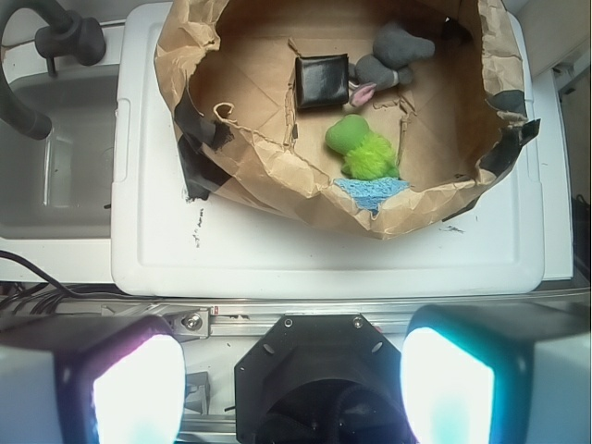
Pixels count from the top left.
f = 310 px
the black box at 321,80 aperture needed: 0.048m.
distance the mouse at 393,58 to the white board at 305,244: 0.180m.
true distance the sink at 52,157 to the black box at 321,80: 0.304m.
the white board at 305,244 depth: 0.288m.
